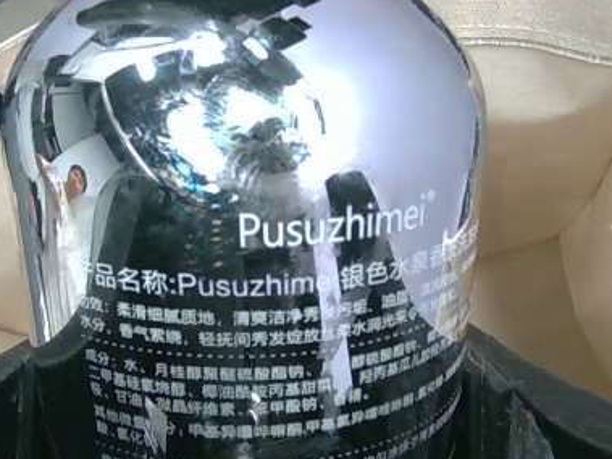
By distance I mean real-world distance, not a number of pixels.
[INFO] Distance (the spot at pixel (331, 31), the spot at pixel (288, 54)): 0.3 inches.
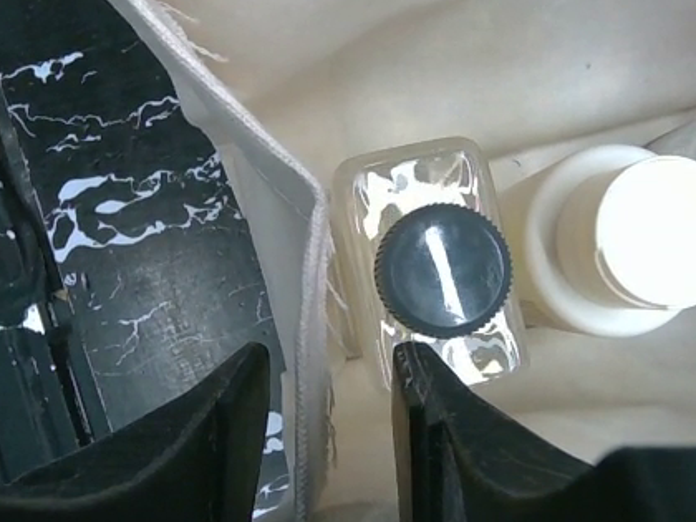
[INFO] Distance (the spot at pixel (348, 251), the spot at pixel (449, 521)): 4.4 inches.
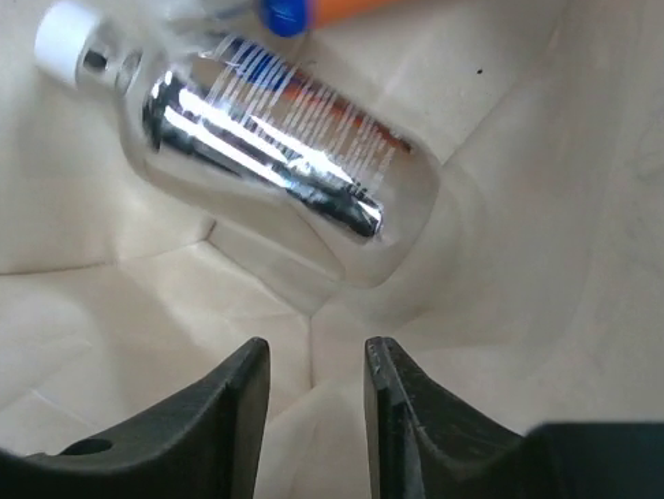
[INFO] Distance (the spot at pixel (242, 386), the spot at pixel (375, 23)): 8.5 inches.
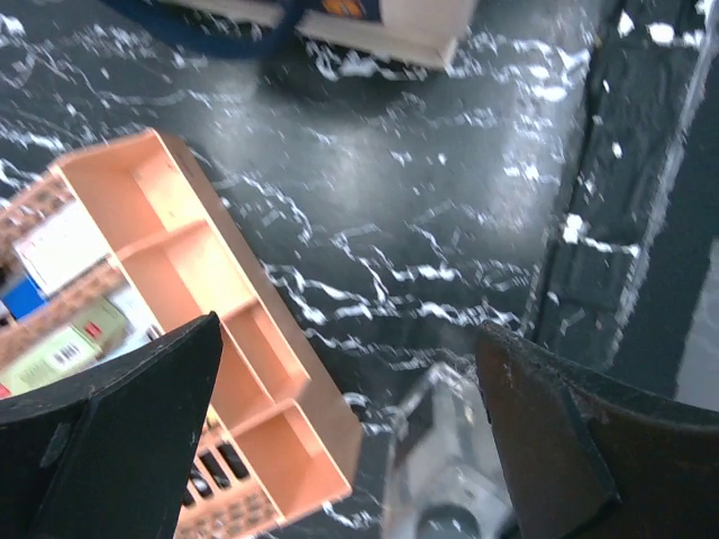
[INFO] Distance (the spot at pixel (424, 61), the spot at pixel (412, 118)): 1.8 inches.
